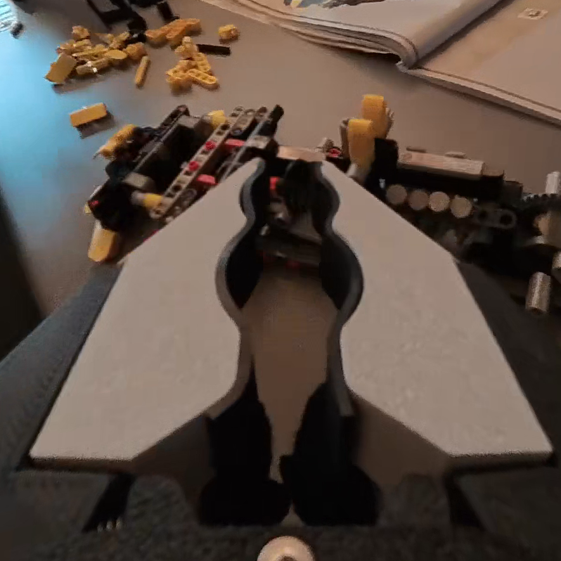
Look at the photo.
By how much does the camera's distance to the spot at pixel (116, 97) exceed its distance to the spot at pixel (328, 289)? 24.4 cm.
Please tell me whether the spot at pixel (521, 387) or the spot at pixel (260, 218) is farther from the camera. The spot at pixel (260, 218).
